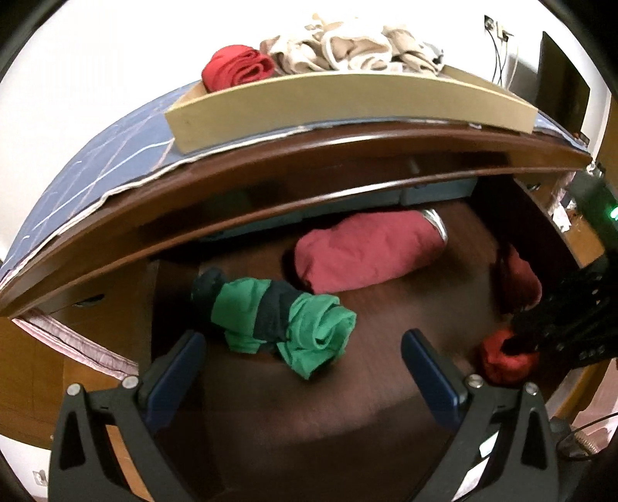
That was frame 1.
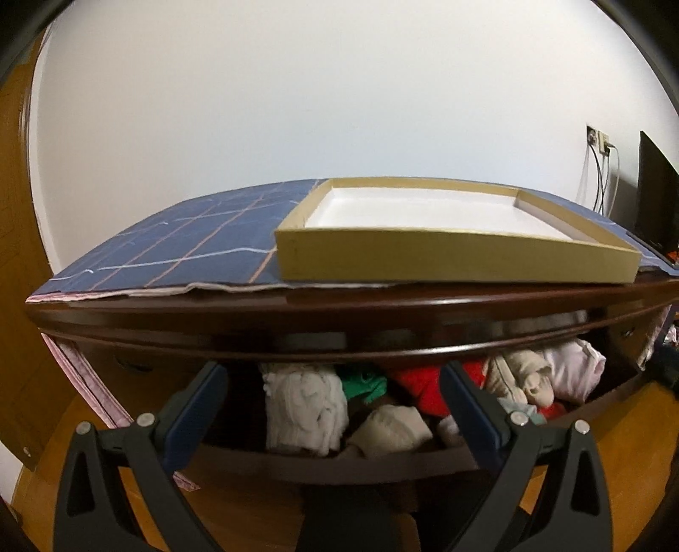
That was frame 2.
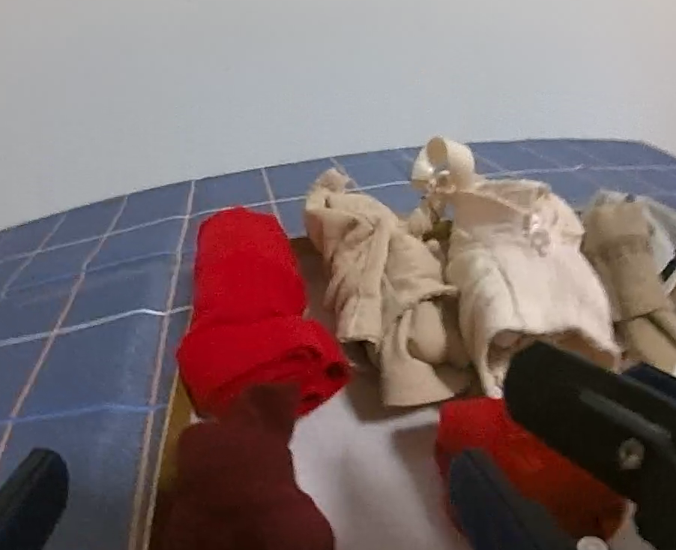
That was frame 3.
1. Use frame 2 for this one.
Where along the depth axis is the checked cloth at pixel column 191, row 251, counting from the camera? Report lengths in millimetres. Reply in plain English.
Its depth is about 223 millimetres.
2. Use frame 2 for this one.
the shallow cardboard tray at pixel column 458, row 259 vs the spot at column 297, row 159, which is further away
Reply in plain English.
It's the spot at column 297, row 159.
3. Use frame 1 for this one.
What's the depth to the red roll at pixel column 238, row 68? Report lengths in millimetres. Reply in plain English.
It's about 158 millimetres away.
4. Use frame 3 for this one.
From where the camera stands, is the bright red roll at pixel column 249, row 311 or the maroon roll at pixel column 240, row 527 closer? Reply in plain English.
Closer: the maroon roll
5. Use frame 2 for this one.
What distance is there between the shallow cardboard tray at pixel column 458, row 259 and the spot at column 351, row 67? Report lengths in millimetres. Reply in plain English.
About 622 millimetres apart.
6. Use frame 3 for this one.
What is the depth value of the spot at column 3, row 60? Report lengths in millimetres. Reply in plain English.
The spot at column 3, row 60 sits about 388 millimetres away.
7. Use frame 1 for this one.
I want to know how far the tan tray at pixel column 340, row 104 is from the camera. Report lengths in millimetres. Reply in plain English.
The depth is 114 millimetres.
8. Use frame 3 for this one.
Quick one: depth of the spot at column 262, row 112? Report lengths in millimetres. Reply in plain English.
It's about 517 millimetres away.
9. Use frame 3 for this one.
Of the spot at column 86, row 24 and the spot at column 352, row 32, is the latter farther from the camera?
Yes.
